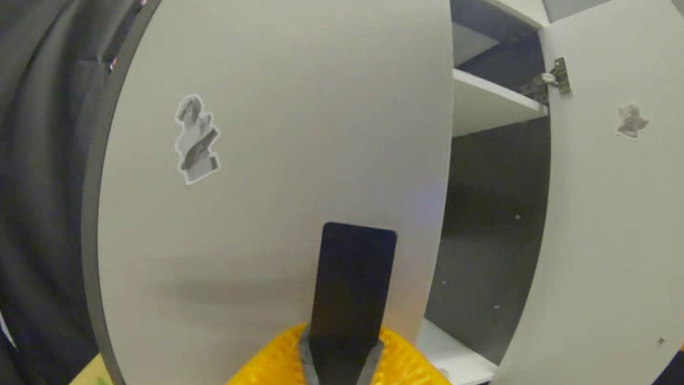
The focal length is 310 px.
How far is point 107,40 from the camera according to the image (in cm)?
16.9

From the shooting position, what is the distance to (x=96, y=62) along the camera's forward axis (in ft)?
0.55

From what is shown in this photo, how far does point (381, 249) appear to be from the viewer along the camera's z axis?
12.6cm

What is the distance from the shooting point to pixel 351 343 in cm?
11.7

